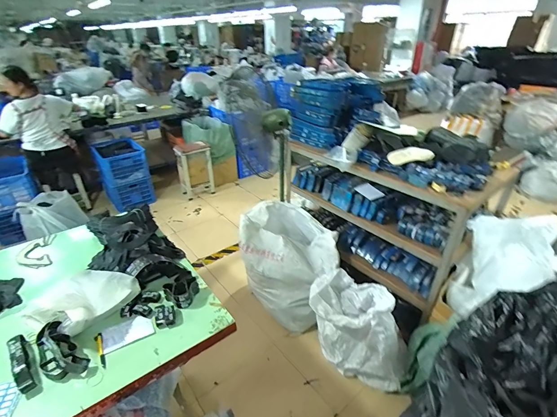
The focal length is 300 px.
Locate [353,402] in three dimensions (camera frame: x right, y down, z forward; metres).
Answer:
(0.371, 0.960, 1.491)

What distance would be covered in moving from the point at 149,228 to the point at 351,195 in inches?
41.87

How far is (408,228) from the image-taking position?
1475 millimetres

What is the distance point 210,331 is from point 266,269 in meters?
0.843

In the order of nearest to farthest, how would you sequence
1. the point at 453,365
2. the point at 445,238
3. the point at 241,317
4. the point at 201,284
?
the point at 453,365, the point at 201,284, the point at 445,238, the point at 241,317

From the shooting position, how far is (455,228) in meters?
1.264

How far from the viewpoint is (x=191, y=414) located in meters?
1.476

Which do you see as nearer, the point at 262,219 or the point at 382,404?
the point at 382,404

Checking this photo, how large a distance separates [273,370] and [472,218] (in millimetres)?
1307

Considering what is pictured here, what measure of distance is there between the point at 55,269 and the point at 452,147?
6.005ft

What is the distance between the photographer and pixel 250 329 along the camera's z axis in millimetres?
1850

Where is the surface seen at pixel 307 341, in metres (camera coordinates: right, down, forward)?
(0.173, 0.781, 1.775)

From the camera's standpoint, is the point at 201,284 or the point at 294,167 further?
the point at 294,167

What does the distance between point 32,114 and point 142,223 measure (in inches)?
50.29

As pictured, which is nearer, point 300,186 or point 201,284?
point 201,284

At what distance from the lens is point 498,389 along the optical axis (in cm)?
73.9

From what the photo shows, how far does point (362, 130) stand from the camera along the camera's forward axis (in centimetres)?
161.1

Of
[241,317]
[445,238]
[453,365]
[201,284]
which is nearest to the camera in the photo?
[453,365]

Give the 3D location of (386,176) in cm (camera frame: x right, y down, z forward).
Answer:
(53.0, -15.8, 149.0)

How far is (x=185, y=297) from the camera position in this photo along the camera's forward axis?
107.2cm

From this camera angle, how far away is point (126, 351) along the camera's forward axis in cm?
93.4

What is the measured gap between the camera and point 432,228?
142.0 cm

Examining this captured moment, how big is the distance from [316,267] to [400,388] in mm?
716
